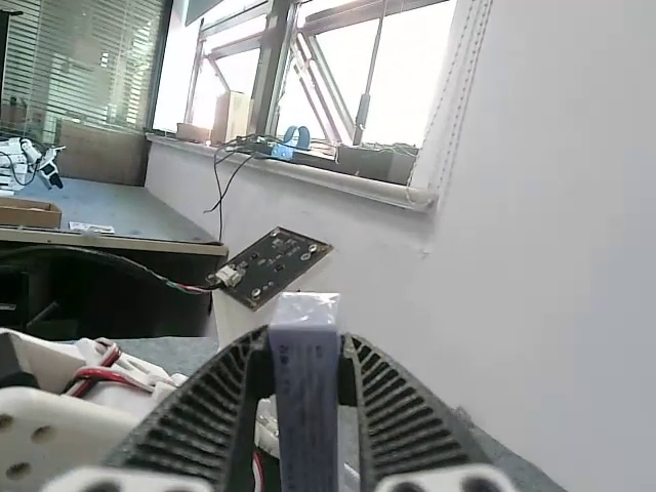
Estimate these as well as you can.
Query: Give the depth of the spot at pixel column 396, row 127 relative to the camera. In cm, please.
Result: Approximately 84.5 centimeters.
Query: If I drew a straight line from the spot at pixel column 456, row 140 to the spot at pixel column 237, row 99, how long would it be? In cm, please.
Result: Just about 94.9 centimeters.
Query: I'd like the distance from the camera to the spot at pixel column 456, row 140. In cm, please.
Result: 63.6 centimeters, roughly.
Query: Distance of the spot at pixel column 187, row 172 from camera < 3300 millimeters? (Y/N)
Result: Y
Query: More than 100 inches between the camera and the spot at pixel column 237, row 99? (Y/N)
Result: N
